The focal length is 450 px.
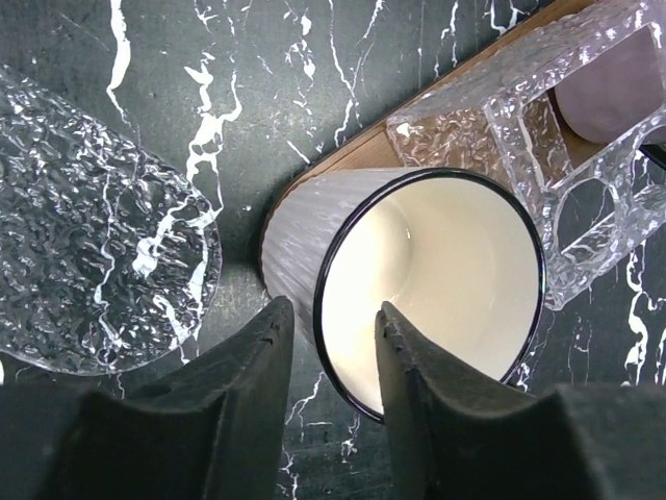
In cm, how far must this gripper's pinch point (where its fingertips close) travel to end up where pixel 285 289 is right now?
2.6

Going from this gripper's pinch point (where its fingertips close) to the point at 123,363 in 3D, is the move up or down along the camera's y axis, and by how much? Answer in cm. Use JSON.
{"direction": "down", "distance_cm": 4.0}

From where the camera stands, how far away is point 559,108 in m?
0.267

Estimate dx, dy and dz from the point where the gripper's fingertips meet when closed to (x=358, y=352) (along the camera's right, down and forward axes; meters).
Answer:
(0.010, 0.019, 0.018)

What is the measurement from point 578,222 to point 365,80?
0.622 ft

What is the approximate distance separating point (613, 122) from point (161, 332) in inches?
10.50

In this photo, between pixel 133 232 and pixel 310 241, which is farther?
pixel 133 232

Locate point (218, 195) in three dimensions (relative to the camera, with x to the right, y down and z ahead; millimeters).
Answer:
(-60, -29, 238)

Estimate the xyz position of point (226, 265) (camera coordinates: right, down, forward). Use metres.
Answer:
(-0.058, 0.008, 0.245)

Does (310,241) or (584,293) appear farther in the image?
(584,293)

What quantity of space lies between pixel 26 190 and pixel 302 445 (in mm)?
206

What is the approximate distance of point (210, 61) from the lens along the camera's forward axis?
22.7 centimetres

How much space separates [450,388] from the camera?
0.246ft

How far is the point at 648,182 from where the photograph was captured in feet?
1.126

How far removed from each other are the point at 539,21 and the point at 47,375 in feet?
1.071

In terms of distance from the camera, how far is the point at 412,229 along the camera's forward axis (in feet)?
0.658

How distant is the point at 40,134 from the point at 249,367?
0.607 feet

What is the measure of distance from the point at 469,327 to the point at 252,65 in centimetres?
16.8

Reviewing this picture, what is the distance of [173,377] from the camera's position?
0.269 feet

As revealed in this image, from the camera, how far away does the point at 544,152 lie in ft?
0.884

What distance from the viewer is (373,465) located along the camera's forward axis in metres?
0.298

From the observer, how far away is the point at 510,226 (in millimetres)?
155

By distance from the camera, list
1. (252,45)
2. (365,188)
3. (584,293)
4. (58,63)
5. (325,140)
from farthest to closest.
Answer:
(584,293)
(325,140)
(252,45)
(58,63)
(365,188)

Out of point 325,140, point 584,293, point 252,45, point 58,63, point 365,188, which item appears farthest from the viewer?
point 584,293

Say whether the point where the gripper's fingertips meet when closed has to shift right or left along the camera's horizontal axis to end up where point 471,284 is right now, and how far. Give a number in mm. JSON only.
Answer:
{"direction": "right", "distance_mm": 56}

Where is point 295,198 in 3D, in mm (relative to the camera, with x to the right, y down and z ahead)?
(-17, -23, 204)
